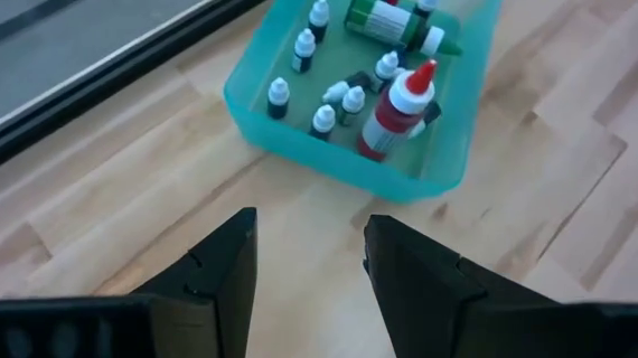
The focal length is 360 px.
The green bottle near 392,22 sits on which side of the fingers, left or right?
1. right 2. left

1

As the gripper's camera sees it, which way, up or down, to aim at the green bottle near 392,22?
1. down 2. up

2

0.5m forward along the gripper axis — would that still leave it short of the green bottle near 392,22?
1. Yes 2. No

2

